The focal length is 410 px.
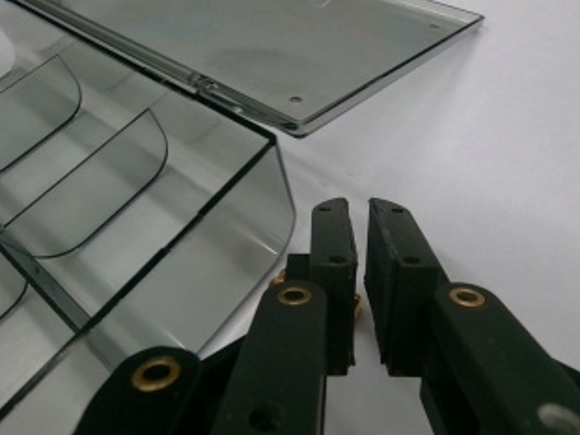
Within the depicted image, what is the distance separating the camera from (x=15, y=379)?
12.1 cm

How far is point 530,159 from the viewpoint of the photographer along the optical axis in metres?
0.130

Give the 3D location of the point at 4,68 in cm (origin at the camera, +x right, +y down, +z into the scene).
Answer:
(-13.9, -7.3, 20.8)

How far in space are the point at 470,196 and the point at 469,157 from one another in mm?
16

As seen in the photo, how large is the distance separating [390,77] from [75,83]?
141mm

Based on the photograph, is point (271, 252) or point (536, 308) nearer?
point (536, 308)

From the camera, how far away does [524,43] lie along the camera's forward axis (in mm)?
158

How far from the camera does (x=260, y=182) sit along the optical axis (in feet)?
0.321

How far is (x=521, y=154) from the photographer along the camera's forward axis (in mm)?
131

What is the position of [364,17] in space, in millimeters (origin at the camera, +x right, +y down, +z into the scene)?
(34, -89, 179)

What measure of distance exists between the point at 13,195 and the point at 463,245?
16.2 cm

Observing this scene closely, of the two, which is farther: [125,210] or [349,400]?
[125,210]

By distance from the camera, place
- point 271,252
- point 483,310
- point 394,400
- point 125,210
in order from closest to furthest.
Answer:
point 483,310 < point 394,400 < point 271,252 < point 125,210

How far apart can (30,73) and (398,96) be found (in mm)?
173

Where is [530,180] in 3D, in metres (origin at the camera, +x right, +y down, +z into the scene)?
(0.078, -0.012, 0.126)

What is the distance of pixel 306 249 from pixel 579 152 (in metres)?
0.097

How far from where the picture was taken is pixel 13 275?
0.141m

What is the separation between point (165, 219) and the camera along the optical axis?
143 millimetres

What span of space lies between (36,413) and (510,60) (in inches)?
7.81

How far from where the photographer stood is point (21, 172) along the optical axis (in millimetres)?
167

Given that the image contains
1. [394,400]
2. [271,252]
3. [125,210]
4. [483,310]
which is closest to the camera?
[483,310]

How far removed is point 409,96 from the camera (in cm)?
15.4

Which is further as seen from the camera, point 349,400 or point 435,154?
point 435,154
